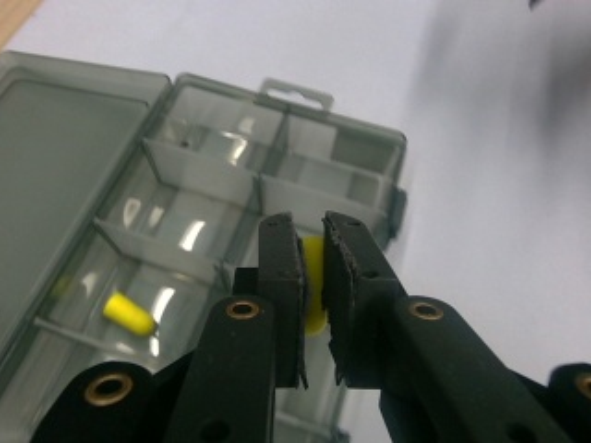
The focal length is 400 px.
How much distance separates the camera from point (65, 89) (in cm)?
25.5

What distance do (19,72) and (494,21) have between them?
0.350m

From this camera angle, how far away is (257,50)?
11.44 inches

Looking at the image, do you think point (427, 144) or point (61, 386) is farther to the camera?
point (427, 144)

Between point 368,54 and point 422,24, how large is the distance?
2.17 inches

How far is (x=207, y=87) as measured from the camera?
22.6cm

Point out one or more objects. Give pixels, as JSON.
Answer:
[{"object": "grey clear-plastic compartment box", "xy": [159, 222]}]

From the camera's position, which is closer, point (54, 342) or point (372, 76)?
point (54, 342)

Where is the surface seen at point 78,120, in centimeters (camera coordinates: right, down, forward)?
(-13.8, -6.4, 24.6)

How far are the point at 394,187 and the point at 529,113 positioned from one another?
0.472 ft

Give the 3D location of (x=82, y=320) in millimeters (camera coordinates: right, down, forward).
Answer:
(-109, 50, 198)

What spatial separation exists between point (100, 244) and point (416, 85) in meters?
0.230

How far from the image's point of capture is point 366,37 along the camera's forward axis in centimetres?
30.2

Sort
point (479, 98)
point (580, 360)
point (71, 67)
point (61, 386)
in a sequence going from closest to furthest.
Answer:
point (61, 386) → point (580, 360) → point (71, 67) → point (479, 98)

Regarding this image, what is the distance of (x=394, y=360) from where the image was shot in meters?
0.073

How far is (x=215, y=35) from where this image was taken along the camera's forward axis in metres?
0.294

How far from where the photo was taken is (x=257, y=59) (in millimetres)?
286

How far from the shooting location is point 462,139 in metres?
0.267
